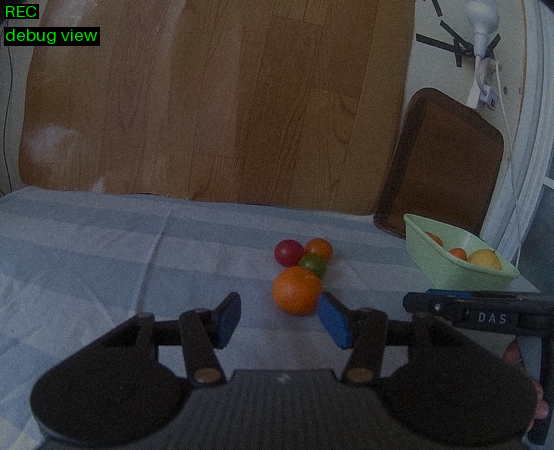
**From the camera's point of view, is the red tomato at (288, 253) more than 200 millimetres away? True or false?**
True

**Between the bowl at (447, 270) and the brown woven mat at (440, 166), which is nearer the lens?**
The bowl

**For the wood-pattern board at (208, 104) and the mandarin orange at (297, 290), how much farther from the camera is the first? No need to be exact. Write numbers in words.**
One hundred seventy-three millimetres

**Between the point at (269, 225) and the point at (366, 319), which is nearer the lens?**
The point at (366, 319)

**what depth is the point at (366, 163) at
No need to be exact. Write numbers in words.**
Four hundred fifty-one millimetres

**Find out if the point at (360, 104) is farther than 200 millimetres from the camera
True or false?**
True

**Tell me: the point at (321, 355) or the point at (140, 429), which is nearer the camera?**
The point at (140, 429)

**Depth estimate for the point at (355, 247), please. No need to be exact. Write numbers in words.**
Three hundred fifty-one millimetres

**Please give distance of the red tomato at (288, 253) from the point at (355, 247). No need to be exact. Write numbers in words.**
One hundred thirty-three millimetres

